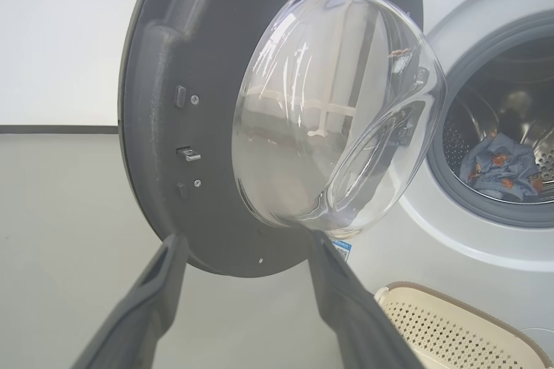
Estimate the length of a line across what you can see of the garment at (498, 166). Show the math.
True span ≈ 15.2 cm
Opposite edges: (469, 152), (542, 188)
Span in pixels = √((542 − 469)² + (188 − 152)²) = 81 px
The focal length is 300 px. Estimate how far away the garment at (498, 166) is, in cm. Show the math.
Depth = focal length × true span / span in pixels = 300 × 15.2 / 81 = 56.3 cm
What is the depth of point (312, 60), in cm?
27.1
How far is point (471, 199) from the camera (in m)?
0.53
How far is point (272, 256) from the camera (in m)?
0.41
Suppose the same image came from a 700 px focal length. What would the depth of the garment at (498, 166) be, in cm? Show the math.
Depth = focal length × true span / span in pixels = 700 × 15.2 / 81 = 131.4 cm
